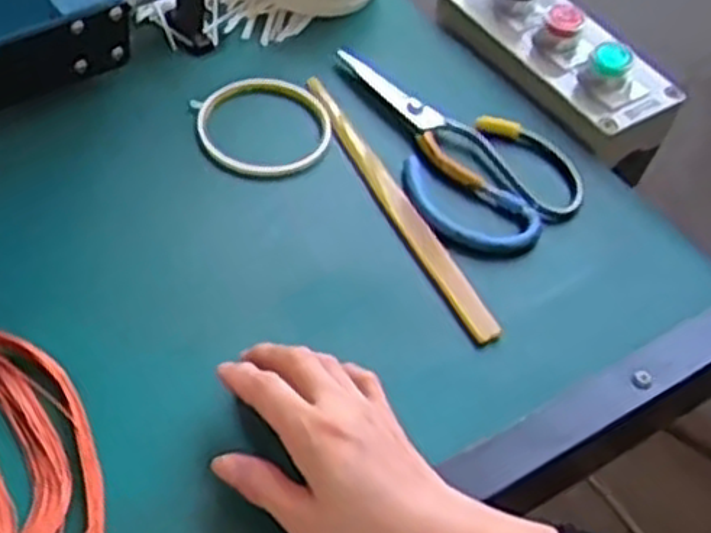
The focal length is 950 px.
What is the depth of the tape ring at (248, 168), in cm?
61.1
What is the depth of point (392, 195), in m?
0.579
